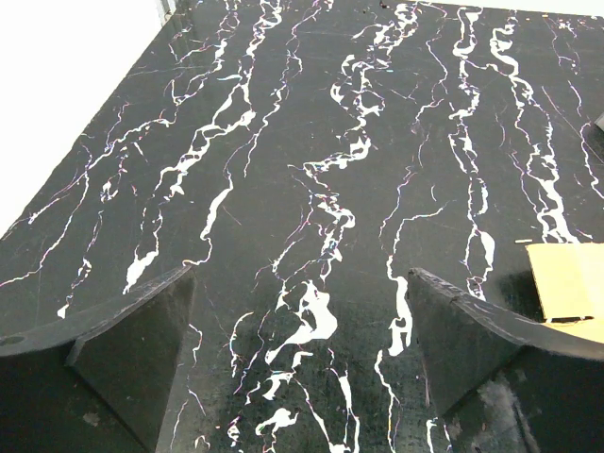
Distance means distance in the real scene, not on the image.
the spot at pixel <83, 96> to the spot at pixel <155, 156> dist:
11.8 cm
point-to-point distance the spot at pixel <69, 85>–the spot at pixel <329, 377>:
34.4 cm
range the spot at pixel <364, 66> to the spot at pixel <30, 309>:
35.1 cm
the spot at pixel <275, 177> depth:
29.3 cm
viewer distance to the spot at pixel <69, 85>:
33.8 cm
